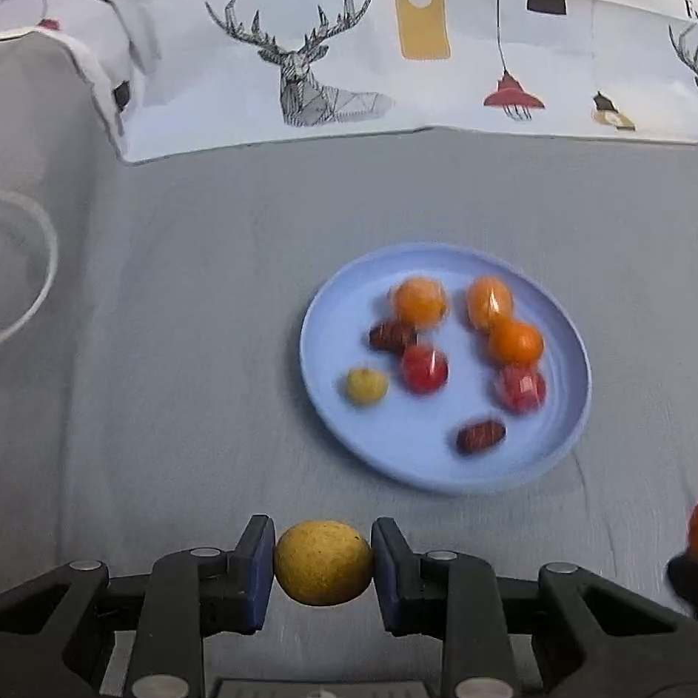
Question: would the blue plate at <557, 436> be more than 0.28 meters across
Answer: no

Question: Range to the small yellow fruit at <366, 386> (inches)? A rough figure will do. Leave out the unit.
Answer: 14

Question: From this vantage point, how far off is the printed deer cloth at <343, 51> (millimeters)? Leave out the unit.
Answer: 540

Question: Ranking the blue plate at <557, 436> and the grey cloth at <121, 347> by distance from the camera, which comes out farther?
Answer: grey cloth

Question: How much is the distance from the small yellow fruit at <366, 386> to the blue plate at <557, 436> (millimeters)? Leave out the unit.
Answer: 128

